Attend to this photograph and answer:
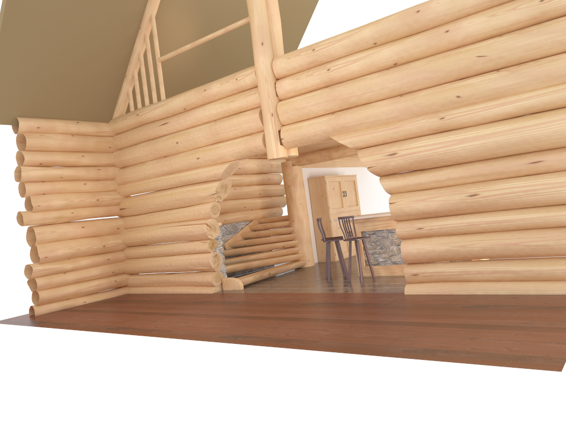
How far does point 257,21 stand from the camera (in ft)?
30.5

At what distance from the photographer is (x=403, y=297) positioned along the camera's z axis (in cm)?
762

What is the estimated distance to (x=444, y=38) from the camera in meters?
7.34

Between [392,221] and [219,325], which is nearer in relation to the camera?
[219,325]

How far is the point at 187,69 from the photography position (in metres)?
13.4

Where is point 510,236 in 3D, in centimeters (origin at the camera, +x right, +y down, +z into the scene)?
(323, 34, 695)

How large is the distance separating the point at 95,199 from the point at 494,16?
942 centimetres

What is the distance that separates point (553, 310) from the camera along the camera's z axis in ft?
19.1

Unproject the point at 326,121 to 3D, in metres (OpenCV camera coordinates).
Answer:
(0.76, -1.59, 8.61)

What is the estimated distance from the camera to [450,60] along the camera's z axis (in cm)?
724

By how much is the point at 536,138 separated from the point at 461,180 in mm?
1200

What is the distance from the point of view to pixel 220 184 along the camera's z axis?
10.5 metres

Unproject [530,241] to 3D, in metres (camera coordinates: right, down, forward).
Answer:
(3.41, 0.41, 6.76)

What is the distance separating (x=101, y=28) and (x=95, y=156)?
300 centimetres

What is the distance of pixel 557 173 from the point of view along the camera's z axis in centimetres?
660

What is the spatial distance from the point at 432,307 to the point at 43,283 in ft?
27.7

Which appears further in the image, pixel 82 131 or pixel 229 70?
pixel 229 70

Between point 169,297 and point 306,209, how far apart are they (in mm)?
4485

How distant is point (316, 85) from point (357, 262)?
381 cm

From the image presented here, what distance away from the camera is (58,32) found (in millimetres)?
10352

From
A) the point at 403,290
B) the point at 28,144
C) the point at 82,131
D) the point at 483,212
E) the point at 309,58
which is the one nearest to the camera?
the point at 483,212

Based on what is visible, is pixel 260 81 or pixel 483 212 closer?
pixel 483 212

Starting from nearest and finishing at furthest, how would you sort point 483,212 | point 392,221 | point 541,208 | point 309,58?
point 541,208 < point 483,212 < point 309,58 < point 392,221
